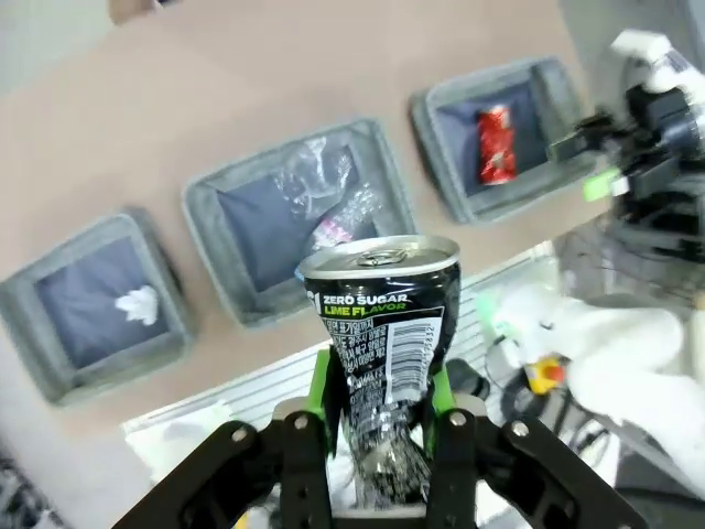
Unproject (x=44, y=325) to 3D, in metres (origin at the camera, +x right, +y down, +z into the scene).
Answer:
(-0.507, 0.090, 0.506)

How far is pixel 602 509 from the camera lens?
66 millimetres

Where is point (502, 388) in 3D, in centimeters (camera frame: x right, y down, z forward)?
(37.3, 30.1, 94.6)

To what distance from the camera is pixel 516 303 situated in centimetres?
82.5

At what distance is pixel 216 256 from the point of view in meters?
0.55

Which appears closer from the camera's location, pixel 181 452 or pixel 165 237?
pixel 165 237

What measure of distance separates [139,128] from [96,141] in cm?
7.3

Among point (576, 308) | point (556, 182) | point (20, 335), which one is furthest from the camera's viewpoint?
point (576, 308)

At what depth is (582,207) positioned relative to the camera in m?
0.72

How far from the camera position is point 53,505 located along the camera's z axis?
1375 millimetres

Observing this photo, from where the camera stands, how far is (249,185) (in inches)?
21.80

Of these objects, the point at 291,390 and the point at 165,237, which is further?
the point at 291,390

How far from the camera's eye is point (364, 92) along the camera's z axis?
1.879 ft

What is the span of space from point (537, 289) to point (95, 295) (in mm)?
854

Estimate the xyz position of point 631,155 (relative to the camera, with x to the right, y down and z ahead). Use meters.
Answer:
(0.284, -0.118, 0.333)

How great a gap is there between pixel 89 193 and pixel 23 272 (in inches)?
6.45

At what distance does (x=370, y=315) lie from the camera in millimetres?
109

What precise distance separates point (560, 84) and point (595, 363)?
0.47 m

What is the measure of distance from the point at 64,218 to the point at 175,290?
0.730 feet

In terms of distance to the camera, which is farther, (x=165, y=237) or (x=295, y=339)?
(x=295, y=339)

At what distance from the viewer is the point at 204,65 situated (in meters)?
0.51

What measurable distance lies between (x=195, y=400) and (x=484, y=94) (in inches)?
31.20

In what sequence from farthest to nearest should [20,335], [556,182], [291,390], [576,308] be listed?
[291,390]
[576,308]
[556,182]
[20,335]
